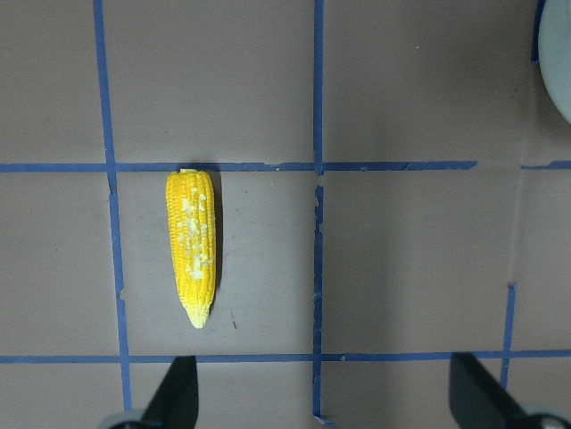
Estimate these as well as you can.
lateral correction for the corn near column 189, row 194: Left.
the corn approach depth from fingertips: 28 cm.
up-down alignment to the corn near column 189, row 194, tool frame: Up 5 cm.
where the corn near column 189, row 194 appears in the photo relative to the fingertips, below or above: Above.
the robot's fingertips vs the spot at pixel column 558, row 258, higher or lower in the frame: Lower.
